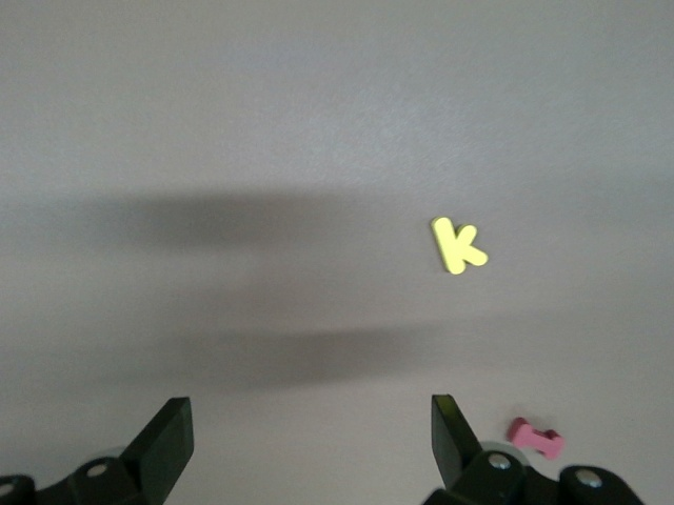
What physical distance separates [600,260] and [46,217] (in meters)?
0.315

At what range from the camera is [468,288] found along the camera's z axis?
23.9 centimetres

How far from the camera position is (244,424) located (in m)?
0.244

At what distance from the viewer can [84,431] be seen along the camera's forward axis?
0.239 m

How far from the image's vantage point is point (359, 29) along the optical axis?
21.1cm

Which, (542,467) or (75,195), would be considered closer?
(75,195)

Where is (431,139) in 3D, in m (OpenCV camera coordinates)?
(0.050, -0.063, 0.223)

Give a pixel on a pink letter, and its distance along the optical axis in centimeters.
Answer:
[535,438], 25.0 centimeters

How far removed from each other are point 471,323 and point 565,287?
6.0 cm

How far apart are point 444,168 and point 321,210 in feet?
0.237

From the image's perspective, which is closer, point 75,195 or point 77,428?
point 75,195

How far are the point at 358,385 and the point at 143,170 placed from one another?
0.564 ft

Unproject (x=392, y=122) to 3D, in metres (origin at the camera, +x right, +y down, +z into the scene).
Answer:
(0.029, -0.071, 0.220)

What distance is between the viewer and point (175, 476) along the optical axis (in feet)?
0.436

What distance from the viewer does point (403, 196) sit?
227 millimetres

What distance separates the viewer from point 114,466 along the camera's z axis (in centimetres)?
10.5

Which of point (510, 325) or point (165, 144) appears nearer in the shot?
point (165, 144)

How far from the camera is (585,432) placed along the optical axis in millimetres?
260
